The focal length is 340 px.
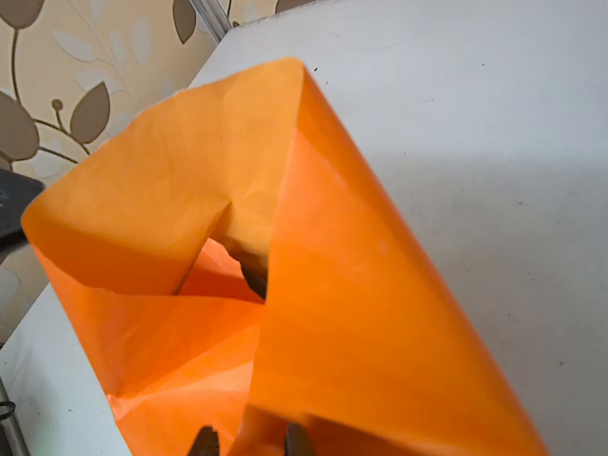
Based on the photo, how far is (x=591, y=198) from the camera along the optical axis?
0.241 m

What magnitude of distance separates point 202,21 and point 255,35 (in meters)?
0.195

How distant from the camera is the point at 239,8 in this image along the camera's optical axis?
2.316 ft

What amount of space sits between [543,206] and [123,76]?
26.32 inches

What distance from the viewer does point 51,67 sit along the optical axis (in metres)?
0.523

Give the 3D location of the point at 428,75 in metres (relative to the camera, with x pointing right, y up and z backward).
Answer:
(0.116, 0.137, -0.367)

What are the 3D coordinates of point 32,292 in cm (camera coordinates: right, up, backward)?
(-48.8, -10.7, -53.9)

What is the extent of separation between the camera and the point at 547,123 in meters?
0.282

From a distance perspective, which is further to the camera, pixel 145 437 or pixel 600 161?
pixel 600 161

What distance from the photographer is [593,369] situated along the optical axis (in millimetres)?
193

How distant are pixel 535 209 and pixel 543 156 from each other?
43mm

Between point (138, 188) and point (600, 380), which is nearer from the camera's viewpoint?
point (138, 188)

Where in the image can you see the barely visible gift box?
(253,274)

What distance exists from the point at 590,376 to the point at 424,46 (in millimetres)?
321

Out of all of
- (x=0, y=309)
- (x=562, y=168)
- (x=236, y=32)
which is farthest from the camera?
(x=236, y=32)

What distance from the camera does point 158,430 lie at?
112 millimetres

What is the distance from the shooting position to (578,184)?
249 mm

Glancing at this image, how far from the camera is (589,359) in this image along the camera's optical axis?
7.71 inches
